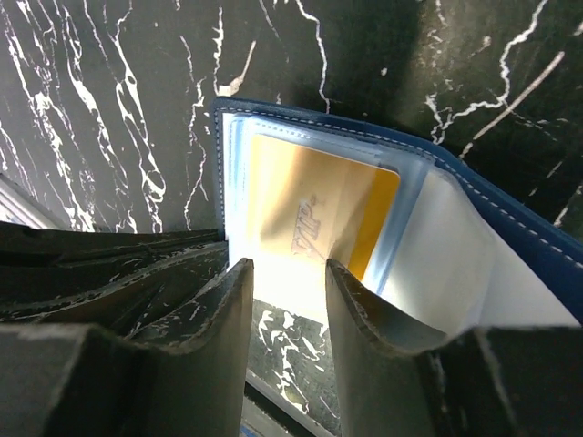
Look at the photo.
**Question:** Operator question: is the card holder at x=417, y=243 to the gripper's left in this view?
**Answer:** no

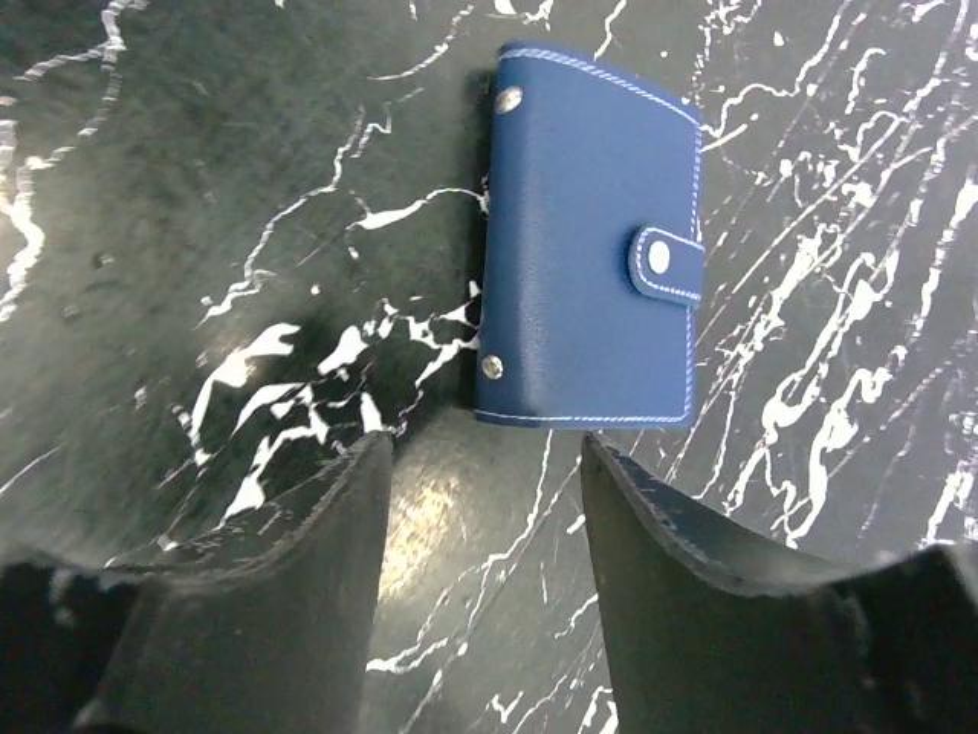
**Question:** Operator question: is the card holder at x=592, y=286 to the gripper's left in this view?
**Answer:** no

